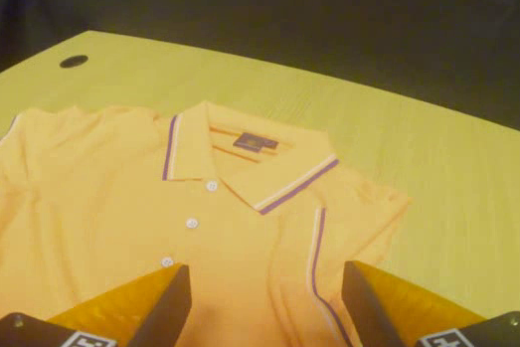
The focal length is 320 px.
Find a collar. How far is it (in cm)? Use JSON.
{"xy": [275, 178], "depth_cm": 26.9}
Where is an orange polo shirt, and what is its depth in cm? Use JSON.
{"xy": [129, 191], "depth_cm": 25.0}
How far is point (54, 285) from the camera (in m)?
0.17
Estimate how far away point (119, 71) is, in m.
0.44
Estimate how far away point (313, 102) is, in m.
0.38
